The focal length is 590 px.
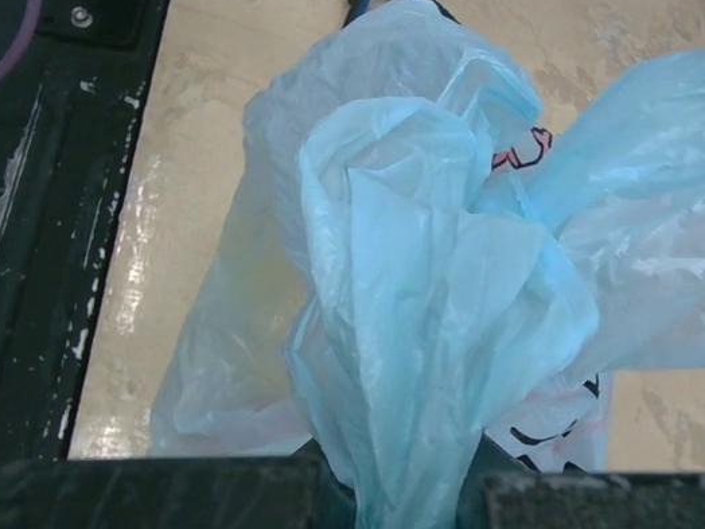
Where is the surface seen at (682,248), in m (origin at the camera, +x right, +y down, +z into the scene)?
(0.055, -0.003, 0.093)

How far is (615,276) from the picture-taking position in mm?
95

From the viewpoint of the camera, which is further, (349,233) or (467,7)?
(467,7)

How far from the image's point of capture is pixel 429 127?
105mm

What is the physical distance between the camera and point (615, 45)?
1.585ft

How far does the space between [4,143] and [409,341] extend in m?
0.397

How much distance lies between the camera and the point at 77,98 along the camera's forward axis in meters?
0.414

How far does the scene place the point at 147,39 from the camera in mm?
435

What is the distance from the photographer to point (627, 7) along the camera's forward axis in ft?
1.637

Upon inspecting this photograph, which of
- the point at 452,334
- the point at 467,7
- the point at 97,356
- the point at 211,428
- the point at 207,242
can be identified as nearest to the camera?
the point at 452,334

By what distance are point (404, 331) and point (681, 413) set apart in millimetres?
387

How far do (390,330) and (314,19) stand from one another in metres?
0.428

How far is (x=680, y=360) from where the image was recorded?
0.100 m

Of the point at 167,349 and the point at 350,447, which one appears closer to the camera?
the point at 350,447

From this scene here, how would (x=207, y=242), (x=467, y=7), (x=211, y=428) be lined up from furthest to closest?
1. (x=467, y=7)
2. (x=207, y=242)
3. (x=211, y=428)

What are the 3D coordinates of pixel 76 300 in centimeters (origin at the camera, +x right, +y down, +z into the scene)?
(-16.6, 2.2, 37.2)

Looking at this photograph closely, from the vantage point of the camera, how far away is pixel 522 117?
131 mm

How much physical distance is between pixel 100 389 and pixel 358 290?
12.70 inches

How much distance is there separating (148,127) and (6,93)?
89 millimetres

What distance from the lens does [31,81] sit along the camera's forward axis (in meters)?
0.412

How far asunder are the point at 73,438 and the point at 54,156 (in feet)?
0.589

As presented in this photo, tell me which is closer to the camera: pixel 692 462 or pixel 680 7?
pixel 692 462

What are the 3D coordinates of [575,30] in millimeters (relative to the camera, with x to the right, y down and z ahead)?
(190, -200, 483)
